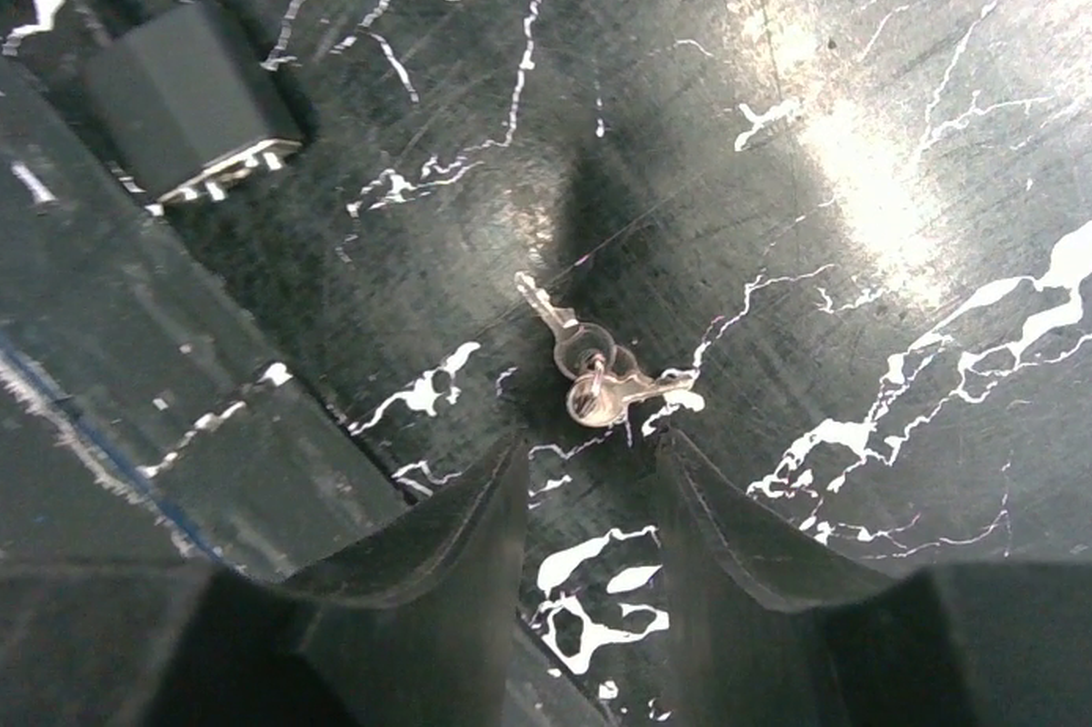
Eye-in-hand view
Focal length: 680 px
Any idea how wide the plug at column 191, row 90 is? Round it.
It measures about 0.03 meters.

